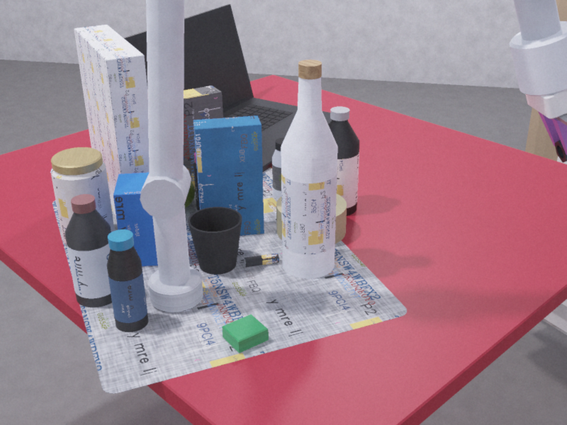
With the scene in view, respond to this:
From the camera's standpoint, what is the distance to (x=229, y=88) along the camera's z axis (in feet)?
5.238

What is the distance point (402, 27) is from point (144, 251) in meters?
3.365

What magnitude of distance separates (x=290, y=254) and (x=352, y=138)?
23.5 centimetres

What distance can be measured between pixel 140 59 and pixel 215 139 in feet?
0.503

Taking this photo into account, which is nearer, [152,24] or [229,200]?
[152,24]

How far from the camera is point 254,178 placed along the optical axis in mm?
1075

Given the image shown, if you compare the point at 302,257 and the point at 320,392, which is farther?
the point at 302,257

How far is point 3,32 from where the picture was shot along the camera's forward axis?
15.210ft

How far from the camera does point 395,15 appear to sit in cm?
405.5

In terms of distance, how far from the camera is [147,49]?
797mm

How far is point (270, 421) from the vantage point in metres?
0.766

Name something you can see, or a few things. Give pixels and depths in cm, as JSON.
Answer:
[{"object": "cup", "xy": [216, 244], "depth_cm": 98.8}, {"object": "box", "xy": [115, 100], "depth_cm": 101.3}]

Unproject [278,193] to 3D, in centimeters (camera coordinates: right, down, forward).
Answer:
(-0.8, -3.2, 122.7)

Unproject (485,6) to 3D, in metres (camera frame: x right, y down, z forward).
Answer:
(1.118, -1.138, 3.930)

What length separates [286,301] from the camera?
37.82 inches

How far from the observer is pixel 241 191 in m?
1.082

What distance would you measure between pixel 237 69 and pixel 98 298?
2.682ft

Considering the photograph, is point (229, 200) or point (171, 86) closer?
point (171, 86)
